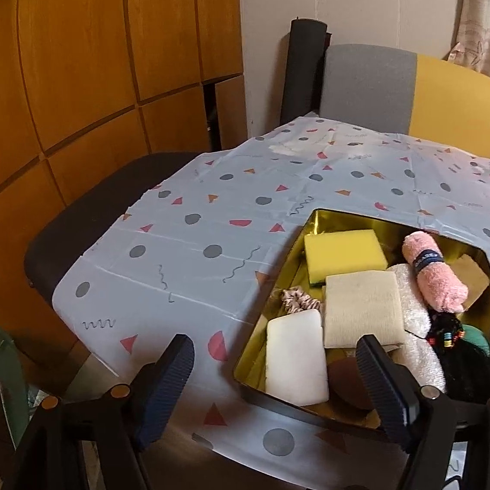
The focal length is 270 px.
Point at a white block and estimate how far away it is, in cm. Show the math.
Position in the image: (297, 354)
Edges: (265, 361), (325, 356)
Apparent span = √((325 - 265)² + (361 - 356)²) = 60 px
True span ≈ 5.9 cm
Depth = focal length · true span / apparent span = 270 · 5.9 / 60 = 26.6 cm
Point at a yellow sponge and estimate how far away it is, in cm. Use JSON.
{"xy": [343, 257], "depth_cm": 33.2}
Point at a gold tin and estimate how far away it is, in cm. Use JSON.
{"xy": [293, 271], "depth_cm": 34.1}
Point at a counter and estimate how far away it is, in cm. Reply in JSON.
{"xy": [176, 240], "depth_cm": 42.3}
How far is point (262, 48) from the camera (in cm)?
107.4
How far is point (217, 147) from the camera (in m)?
1.229
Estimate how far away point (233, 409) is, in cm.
23.8
